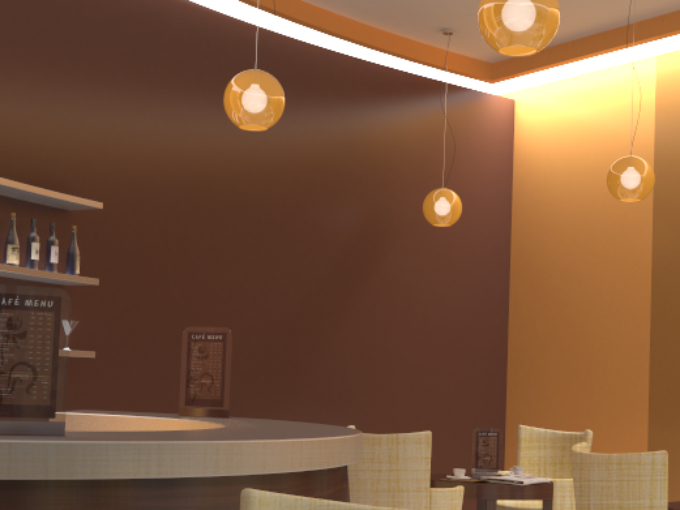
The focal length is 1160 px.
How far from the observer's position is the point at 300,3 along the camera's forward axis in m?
8.38

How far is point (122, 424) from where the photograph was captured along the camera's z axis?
16.8 ft

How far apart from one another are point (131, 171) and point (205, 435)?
404 cm

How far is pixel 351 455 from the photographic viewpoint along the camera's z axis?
3.93 metres

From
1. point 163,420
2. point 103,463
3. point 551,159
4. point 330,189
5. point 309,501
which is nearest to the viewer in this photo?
point 309,501

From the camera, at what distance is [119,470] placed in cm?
306

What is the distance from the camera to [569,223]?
9.46m

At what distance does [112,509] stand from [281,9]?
5.66 metres

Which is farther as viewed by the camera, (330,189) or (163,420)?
(330,189)

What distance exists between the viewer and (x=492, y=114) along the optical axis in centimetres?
995

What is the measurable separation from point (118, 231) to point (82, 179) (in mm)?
421

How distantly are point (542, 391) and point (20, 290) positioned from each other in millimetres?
6855

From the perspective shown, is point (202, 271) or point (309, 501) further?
point (202, 271)

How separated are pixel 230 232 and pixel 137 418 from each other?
10.1ft

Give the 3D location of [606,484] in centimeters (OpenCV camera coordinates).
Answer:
(128, 111, 550)

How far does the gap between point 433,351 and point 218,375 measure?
14.1 ft

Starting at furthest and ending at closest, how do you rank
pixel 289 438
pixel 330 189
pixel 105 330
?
pixel 330 189
pixel 105 330
pixel 289 438

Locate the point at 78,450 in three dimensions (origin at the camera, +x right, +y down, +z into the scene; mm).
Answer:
(-680, 511, 3007)

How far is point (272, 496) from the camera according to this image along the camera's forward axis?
2.73 metres

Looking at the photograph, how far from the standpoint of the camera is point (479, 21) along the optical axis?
4219 millimetres

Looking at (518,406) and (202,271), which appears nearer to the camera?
(202,271)

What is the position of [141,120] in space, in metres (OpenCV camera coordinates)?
(-1.26, -0.85, 7.46)

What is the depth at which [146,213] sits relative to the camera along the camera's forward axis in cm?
747
